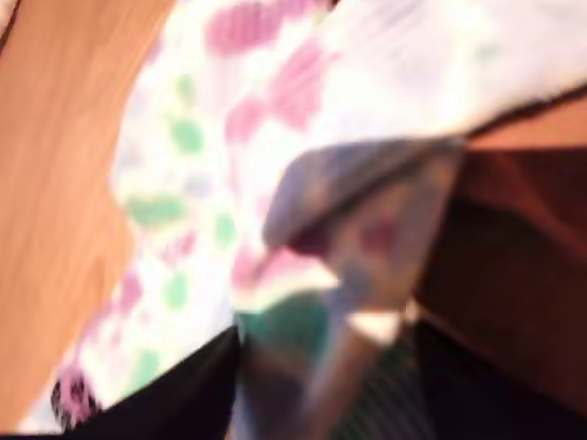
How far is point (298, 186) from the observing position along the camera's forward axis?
110mm

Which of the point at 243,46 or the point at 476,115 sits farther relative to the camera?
the point at 243,46

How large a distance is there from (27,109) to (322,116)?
0.221 meters

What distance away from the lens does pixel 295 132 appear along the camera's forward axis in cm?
11.1

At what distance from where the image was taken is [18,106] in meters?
0.273

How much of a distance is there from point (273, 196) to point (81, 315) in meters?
0.145

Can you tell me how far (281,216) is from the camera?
0.113 metres

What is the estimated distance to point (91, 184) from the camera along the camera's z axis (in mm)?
229

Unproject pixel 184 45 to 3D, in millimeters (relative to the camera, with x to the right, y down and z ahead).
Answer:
(-33, -53, 151)

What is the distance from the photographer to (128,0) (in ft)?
0.777

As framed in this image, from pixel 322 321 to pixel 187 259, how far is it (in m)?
0.081

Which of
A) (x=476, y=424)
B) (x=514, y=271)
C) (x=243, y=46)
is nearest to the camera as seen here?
(x=476, y=424)

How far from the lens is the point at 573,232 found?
107 mm

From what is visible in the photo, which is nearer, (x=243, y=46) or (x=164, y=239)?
(x=243, y=46)

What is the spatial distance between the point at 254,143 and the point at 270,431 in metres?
0.072

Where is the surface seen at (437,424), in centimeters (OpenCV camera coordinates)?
(3.4, 4.9, 11.4)

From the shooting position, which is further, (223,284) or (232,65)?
(223,284)

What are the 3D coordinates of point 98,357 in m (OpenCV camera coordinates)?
(-0.075, 0.052, 0.187)

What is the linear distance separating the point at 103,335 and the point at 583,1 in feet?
0.603

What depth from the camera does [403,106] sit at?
0.331 ft

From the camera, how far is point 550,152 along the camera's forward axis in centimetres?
11.0

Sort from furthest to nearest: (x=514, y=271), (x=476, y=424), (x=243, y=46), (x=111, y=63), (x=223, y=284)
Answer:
(x=111, y=63)
(x=223, y=284)
(x=243, y=46)
(x=514, y=271)
(x=476, y=424)
